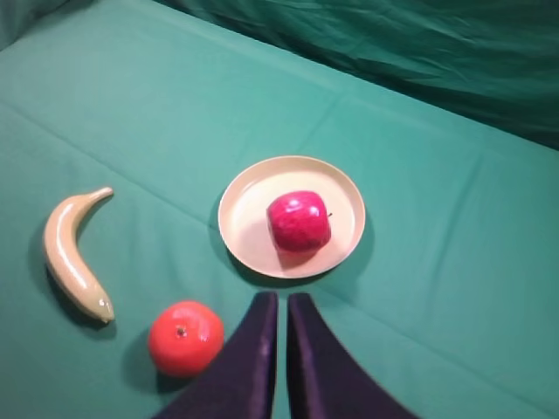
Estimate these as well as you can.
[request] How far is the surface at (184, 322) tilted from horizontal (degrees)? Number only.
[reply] 4
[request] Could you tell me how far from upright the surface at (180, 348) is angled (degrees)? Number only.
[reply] 71
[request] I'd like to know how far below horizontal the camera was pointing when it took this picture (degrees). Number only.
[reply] 56
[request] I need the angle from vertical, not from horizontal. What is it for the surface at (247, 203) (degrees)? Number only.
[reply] 86
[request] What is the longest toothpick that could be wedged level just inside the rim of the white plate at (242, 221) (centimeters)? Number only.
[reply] 17.3
